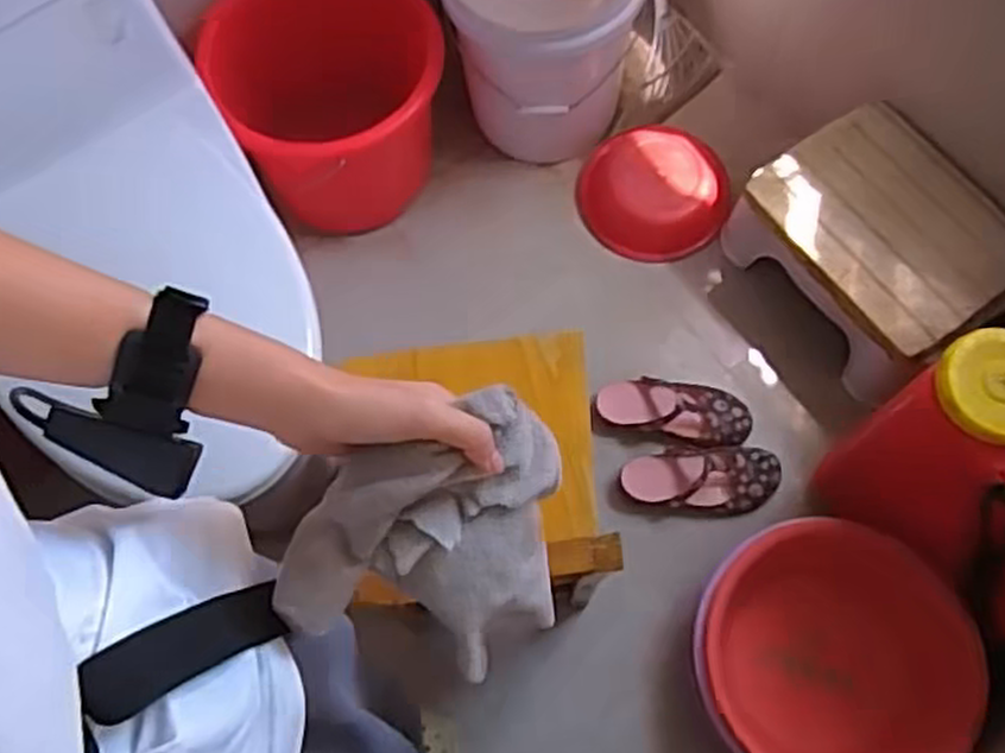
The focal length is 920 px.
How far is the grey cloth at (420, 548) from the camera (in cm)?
49.7
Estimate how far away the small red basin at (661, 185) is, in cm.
156.2
